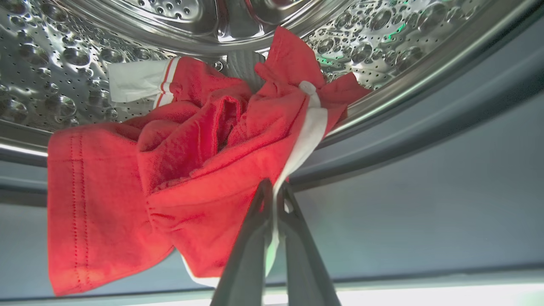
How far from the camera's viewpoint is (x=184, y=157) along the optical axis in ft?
0.433

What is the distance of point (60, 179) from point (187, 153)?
0.067m

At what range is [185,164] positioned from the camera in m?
0.131

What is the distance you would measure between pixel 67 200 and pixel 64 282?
39 mm

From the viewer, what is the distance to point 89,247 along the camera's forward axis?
0.101 m

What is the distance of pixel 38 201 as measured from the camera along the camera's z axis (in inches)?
4.23

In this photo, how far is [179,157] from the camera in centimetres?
13.0

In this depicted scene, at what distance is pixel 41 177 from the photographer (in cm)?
11.4

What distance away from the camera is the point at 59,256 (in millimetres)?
92

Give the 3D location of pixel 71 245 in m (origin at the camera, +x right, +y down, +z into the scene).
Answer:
(-0.095, 0.044, 0.096)

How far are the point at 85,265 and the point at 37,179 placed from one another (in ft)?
0.200

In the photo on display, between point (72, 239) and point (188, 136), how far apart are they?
7.8 cm

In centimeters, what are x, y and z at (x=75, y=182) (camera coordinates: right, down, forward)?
(-10.9, 1.6, 11.2)

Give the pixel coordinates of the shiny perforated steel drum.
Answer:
(63,55)

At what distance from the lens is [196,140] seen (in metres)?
0.139
